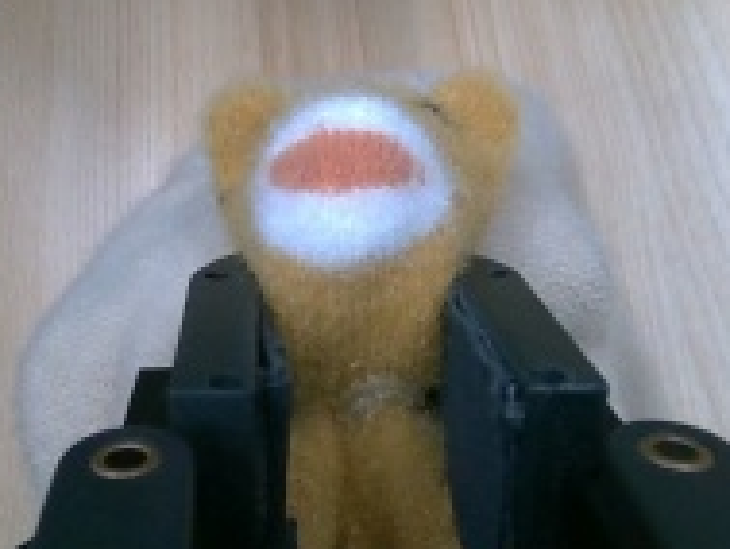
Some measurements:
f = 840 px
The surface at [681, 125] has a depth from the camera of 213 millimetres.
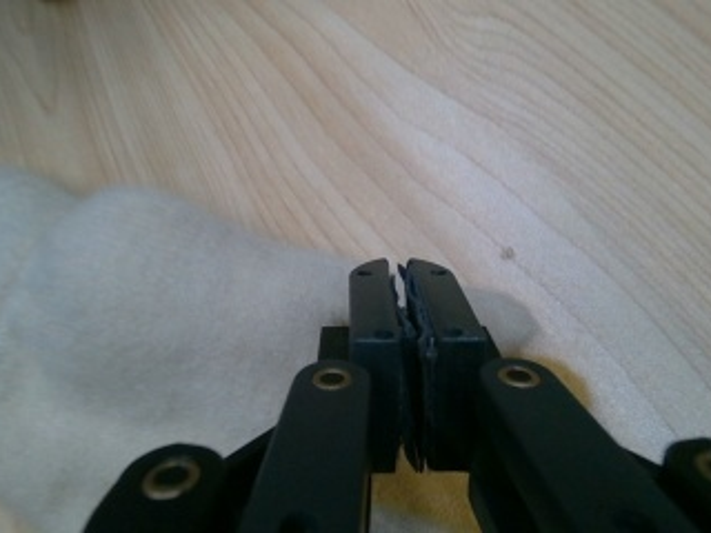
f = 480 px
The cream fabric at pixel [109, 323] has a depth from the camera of 124 millimetres.
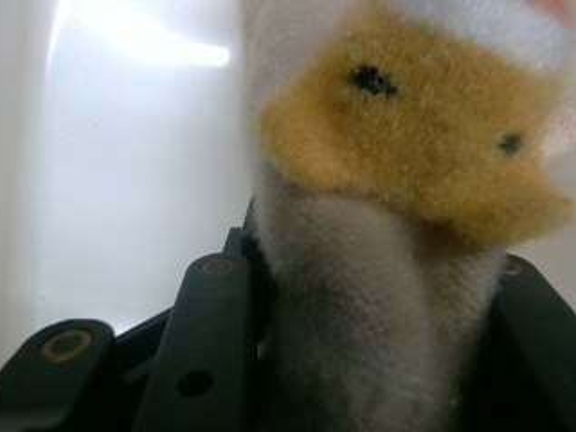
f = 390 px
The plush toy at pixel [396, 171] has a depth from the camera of 67 millimetres.
